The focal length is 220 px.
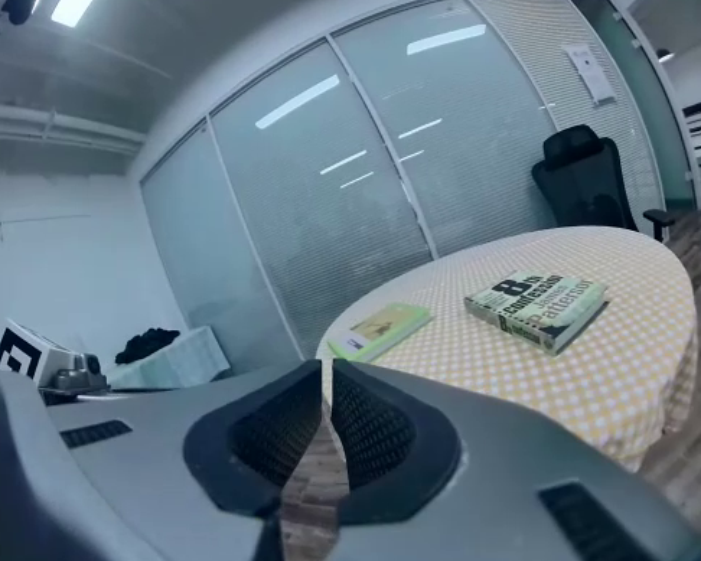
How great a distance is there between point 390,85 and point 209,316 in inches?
85.39

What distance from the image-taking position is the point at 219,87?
1.117m

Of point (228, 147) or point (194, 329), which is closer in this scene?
point (228, 147)

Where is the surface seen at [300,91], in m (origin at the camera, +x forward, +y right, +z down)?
(1.081, -0.299, -1.211)

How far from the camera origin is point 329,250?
133.2 cm

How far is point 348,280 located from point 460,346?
1.008 metres

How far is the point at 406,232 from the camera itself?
1232mm

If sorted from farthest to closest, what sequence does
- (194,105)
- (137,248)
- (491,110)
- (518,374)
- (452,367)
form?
(137,248) → (194,105) → (491,110) → (452,367) → (518,374)

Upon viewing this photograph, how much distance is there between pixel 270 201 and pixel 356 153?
2.072 ft

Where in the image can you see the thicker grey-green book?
(540,302)

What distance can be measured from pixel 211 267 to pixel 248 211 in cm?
57.8

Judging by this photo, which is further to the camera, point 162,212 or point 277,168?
point 162,212

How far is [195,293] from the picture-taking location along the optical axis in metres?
1.626

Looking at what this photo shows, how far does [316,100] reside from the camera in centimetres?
108.8

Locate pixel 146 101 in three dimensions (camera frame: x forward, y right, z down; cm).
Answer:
(115.4, -194.4, -168.1)

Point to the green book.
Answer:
(380,330)

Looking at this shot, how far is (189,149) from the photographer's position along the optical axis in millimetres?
1291

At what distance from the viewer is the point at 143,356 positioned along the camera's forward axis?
49.55 inches

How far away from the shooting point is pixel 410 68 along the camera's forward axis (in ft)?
3.108
